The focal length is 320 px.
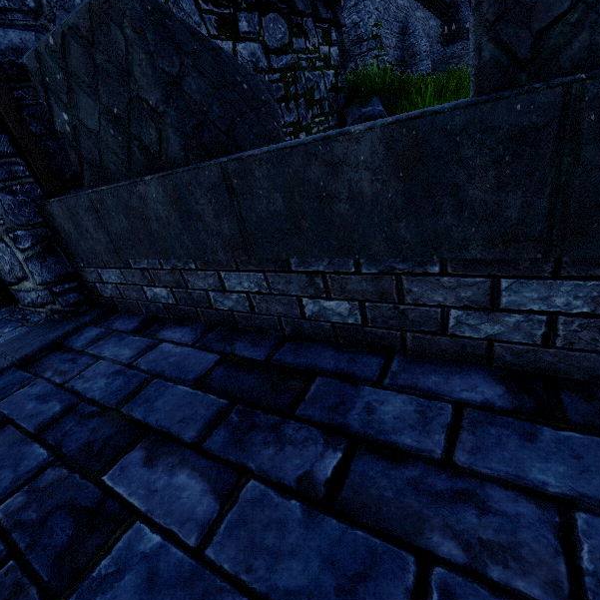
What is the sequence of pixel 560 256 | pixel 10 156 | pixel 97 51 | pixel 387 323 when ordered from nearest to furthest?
pixel 560 256
pixel 387 323
pixel 97 51
pixel 10 156

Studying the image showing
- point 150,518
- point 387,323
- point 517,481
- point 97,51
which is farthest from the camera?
point 97,51

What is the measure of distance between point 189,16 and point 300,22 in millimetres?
3103

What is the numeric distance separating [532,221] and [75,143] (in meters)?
3.11

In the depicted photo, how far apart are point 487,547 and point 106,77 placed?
296 cm

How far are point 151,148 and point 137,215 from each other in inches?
18.3

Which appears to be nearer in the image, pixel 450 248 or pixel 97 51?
pixel 450 248

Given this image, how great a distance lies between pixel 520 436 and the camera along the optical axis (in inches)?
43.2

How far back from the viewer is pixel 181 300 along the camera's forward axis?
2407 mm

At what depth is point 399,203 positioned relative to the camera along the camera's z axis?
48.9 inches

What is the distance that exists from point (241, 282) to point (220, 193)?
54 centimetres

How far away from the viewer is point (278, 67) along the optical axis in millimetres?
5771

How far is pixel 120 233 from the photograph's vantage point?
234 centimetres

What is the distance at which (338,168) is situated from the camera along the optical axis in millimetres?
1293

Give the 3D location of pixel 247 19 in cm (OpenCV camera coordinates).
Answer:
(-84, -450, 504)

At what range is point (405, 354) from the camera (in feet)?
5.23

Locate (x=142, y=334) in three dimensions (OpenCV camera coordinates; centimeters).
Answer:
(-119, 26, 243)

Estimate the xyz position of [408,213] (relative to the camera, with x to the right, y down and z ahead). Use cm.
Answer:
(43, -34, 124)

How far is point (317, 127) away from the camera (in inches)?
279

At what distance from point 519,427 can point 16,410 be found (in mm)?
2576

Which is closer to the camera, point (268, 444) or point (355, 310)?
point (268, 444)

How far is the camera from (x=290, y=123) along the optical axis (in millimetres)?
6194

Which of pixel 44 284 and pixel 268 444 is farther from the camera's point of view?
pixel 44 284
